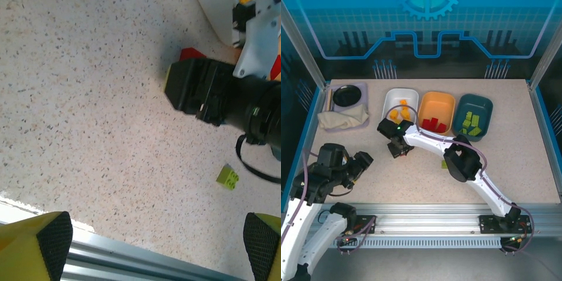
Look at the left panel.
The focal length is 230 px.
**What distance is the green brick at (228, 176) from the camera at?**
Approximately 40.8 centimetres.

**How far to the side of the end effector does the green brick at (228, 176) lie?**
For the green brick at (228, 176): 12.5 centimetres right.

